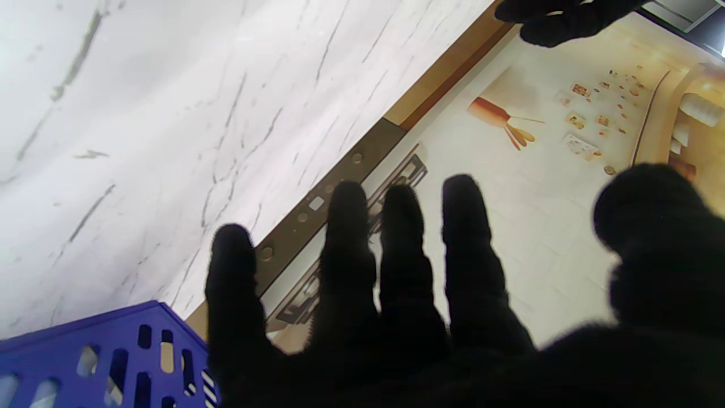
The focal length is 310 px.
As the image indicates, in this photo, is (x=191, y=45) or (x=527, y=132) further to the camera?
(x=527, y=132)

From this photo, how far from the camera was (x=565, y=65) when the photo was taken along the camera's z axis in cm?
55.0

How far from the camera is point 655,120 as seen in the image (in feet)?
1.671

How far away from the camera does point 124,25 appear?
0.122 metres

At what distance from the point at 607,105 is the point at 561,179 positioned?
0.568 ft

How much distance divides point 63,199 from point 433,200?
425mm

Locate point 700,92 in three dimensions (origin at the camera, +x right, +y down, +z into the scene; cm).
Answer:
(58.6, -18.9, 51.2)

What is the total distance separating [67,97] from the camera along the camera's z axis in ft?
0.397

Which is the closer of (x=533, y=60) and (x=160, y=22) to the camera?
(x=160, y=22)

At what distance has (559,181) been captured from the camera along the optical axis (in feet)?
1.586

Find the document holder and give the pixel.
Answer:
(102, 351)

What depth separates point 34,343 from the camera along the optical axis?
0.185 meters

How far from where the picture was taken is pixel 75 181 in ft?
0.486

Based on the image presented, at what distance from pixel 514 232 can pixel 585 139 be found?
0.676 ft

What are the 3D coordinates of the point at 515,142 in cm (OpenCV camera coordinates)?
(26.1, -10.0, 50.2)

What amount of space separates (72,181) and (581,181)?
0.595 m

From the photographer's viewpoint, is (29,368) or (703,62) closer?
(29,368)

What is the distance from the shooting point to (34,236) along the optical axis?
0.147 m
